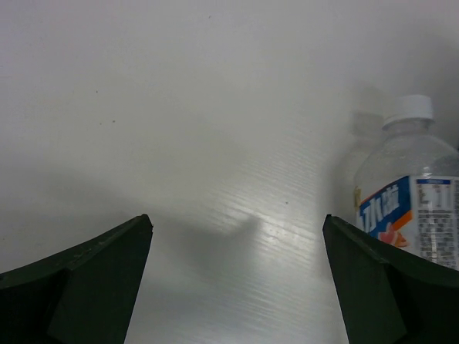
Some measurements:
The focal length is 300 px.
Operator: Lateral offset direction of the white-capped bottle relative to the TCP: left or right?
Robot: Right, judging by the image.
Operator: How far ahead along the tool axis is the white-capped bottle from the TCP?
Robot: Approximately 19 millimeters.
